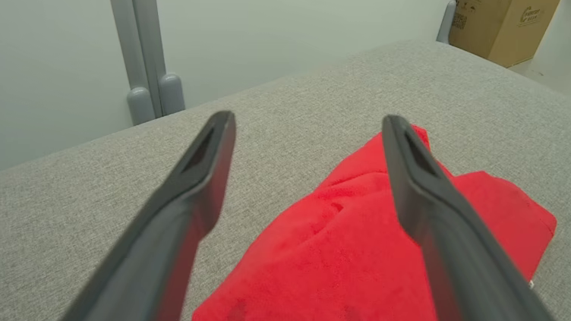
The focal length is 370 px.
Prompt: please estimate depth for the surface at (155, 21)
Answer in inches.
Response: The depth is 23.8 in.

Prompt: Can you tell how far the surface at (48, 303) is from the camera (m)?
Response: Around 0.217 m.

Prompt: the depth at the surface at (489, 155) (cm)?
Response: The camera is 33.4 cm from the surface at (489, 155).

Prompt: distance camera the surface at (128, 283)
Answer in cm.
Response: Maybe 6.6 cm.

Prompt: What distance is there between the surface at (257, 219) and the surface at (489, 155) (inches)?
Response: Just about 8.7 in.

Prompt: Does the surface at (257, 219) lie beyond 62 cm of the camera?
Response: Nope

